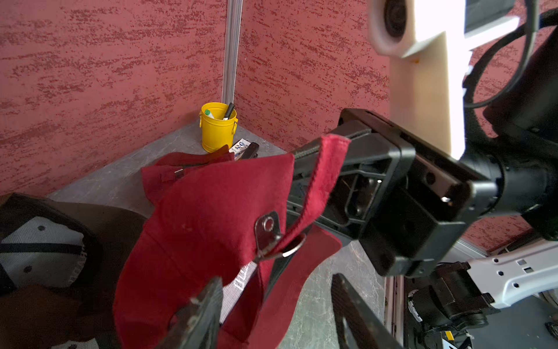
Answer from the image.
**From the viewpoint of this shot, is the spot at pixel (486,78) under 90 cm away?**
Yes.

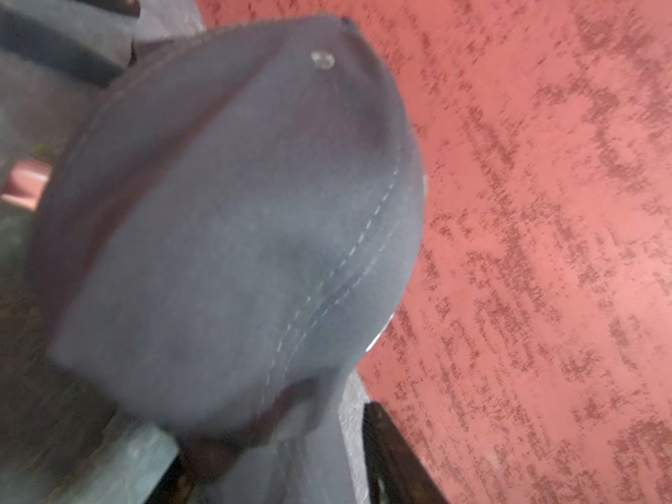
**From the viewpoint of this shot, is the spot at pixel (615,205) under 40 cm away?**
Yes.

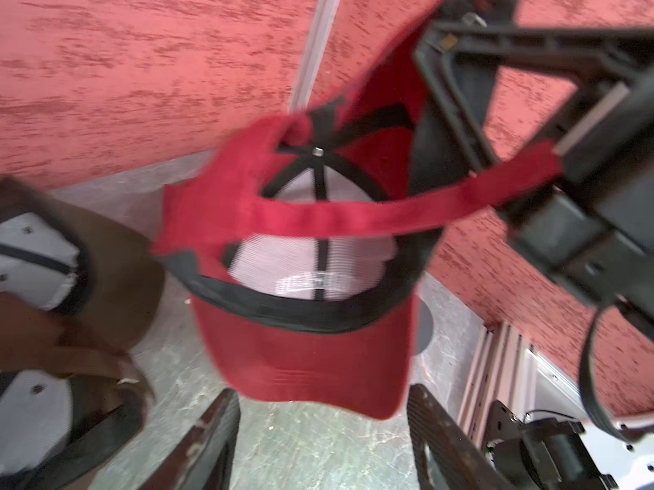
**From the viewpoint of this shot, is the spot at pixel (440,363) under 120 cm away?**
Yes.

